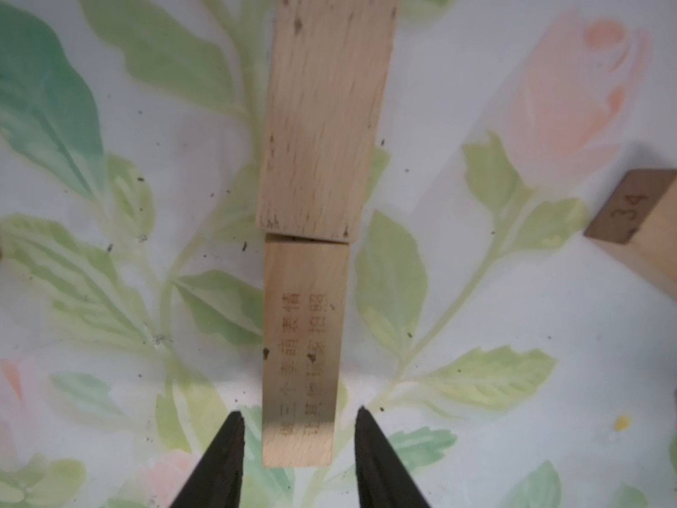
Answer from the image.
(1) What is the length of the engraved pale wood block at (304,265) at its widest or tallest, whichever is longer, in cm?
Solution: 7.5 centimeters
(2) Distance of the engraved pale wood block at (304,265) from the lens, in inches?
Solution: 3.4 inches
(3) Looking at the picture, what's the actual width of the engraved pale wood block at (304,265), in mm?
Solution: 24 millimeters
